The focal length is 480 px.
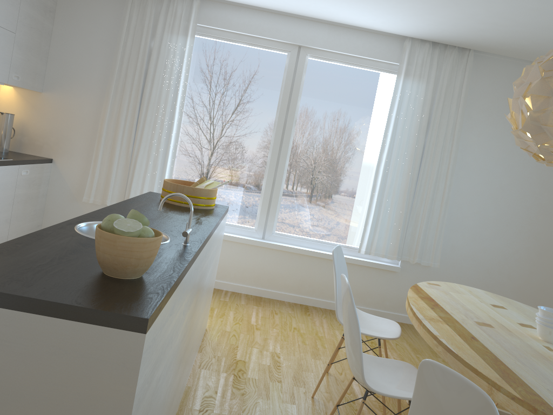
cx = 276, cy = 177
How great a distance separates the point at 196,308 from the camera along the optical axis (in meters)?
2.47

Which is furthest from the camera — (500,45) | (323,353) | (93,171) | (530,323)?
(93,171)

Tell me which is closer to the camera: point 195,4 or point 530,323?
point 530,323

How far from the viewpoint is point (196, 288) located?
2291 mm

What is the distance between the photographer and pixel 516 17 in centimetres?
348

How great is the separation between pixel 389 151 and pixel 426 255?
107 cm

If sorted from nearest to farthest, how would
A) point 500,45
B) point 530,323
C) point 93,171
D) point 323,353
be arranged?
point 530,323, point 323,353, point 500,45, point 93,171

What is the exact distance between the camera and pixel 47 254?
1568 millimetres

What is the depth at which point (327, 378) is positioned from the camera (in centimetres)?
319

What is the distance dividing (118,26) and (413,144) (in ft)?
9.85

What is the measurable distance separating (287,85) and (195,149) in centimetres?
109

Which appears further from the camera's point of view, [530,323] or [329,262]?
[329,262]

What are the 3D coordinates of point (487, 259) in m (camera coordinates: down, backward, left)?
(0.81, -4.69, -2.07)

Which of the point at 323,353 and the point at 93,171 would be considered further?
the point at 93,171

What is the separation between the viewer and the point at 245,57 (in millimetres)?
4637

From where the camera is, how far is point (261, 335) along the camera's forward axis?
3700 mm

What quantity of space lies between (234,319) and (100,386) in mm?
2810

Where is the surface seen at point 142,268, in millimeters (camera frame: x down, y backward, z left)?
(282, -1474, 412)

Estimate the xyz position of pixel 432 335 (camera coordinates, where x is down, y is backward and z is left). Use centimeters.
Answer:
(74, -224, -73)

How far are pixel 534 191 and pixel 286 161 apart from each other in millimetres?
2434

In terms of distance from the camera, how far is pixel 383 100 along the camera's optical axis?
4.68m

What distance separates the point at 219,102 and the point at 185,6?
0.93 m

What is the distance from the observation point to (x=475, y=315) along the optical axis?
2.69 meters
